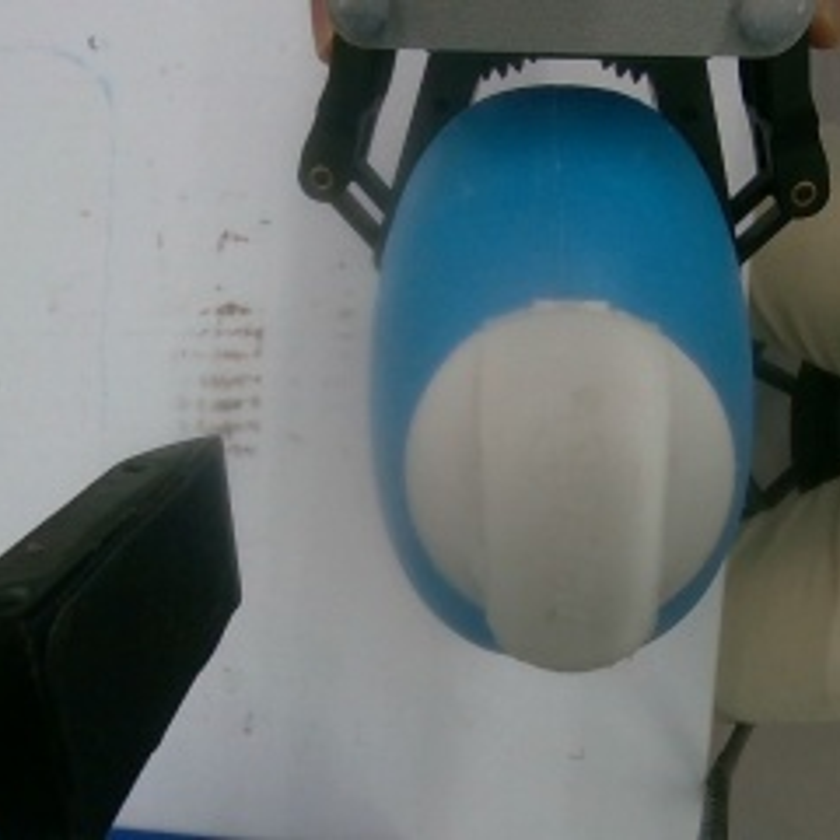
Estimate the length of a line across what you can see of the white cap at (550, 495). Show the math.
Actual size ≈ 3.7 cm
Opposite edges: (449, 576), (701, 376)
Size in pixels = √((701 - 449)² + (576 - 376)²) = 322 px
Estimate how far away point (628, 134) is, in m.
0.111
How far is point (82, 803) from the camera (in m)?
0.065
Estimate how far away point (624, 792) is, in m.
0.371
